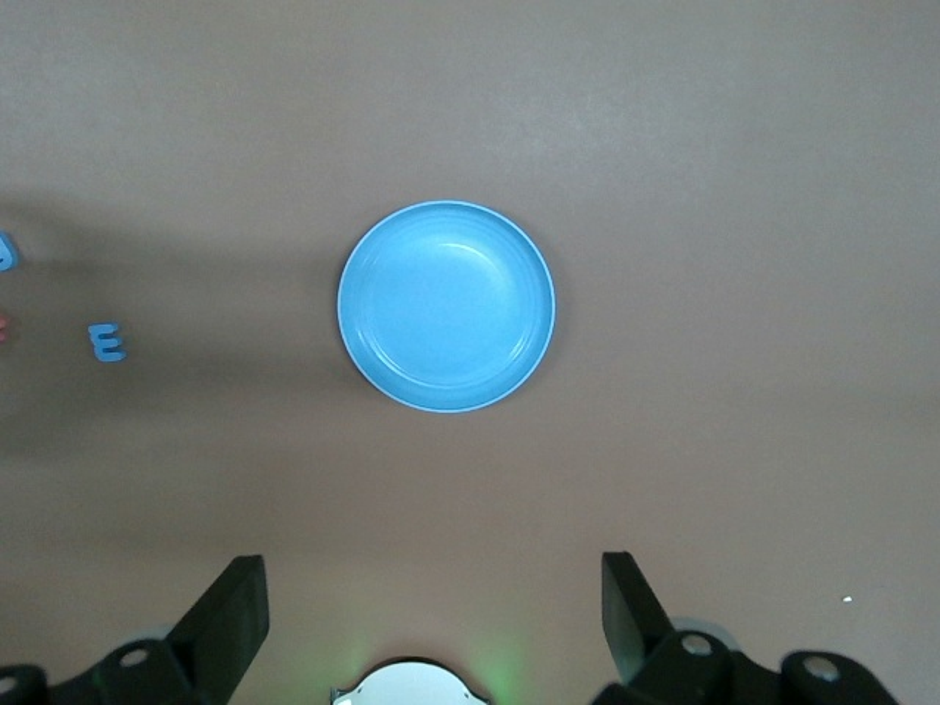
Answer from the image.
How deep is the blue plate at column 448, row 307 relative to the fingertips, in the gripper's pointing direction?
Answer: 38.0cm in the pointing direction.
gripper axis vs the blue plate: inside 3.2cm? Reply YES or NO.
Answer: NO
